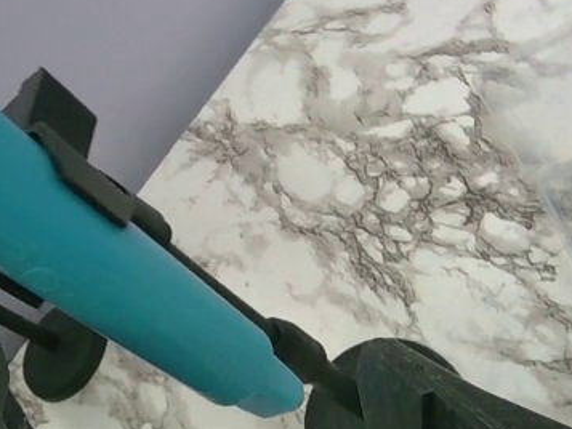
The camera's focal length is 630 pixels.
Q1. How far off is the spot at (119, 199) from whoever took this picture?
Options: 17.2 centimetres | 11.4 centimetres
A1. 17.2 centimetres

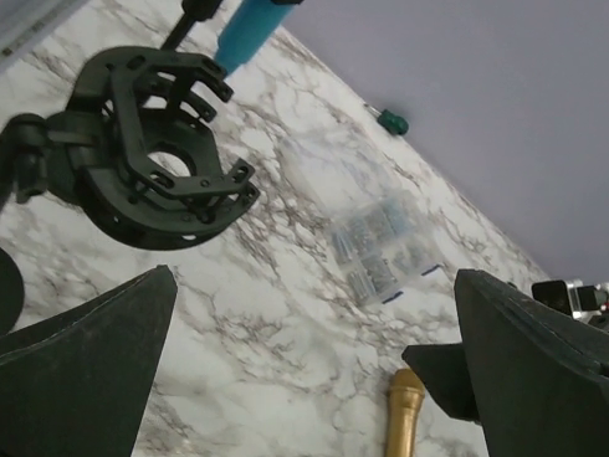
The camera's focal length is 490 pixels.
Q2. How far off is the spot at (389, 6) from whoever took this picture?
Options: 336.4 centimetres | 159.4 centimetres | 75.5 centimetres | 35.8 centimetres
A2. 75.5 centimetres

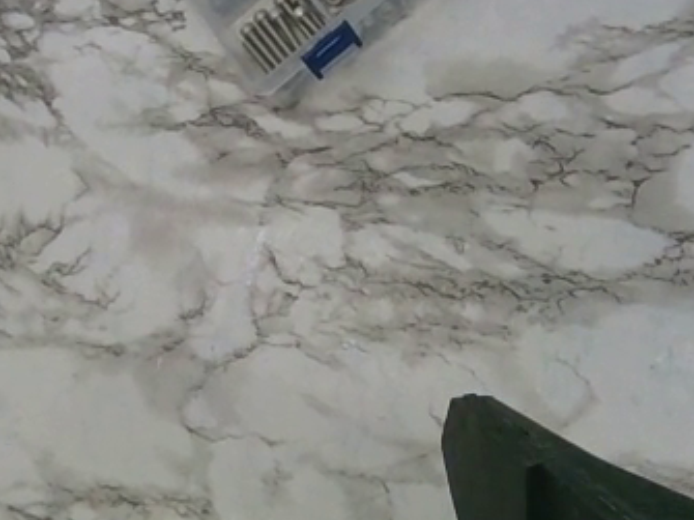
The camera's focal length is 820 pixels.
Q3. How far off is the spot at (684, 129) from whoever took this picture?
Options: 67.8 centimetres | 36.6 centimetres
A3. 36.6 centimetres

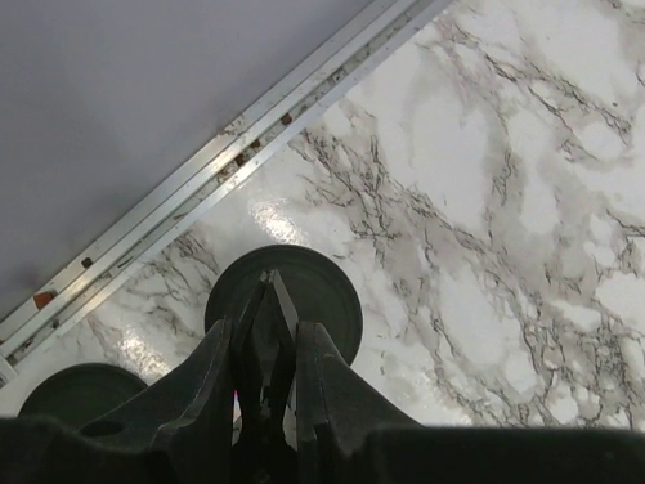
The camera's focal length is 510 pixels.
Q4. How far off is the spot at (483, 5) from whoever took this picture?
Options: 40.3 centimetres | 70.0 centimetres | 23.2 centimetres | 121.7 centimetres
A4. 40.3 centimetres

